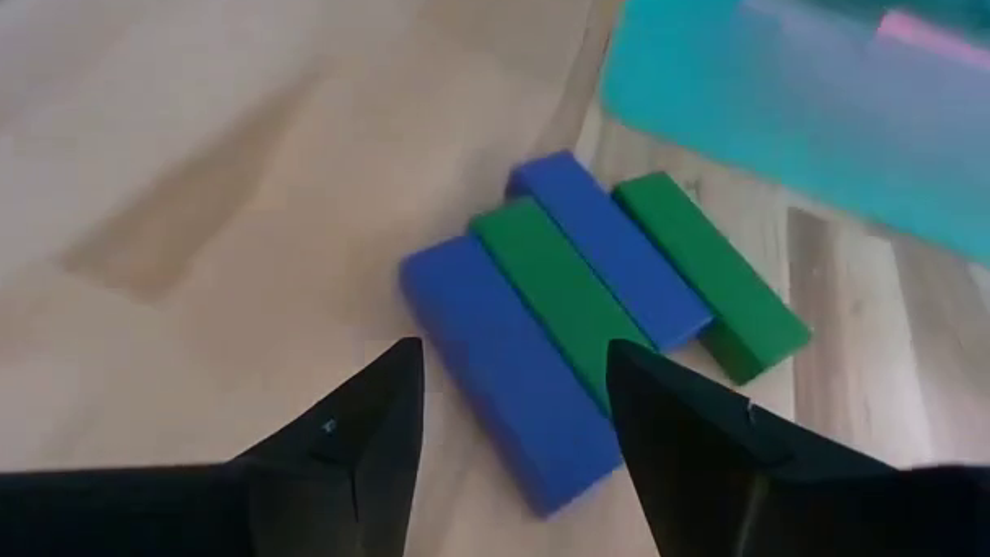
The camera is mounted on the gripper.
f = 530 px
An arm moving in from the image's right side grabs the first object it reaches horizontally. Which is it, the blue block at <546, 424> or the green block at <756, 333>? the green block
Seen from the camera, does reaching the blue block at <546, 424> from its right put the hand between the green block at <756, 333> and the blue block at <546, 424>? yes
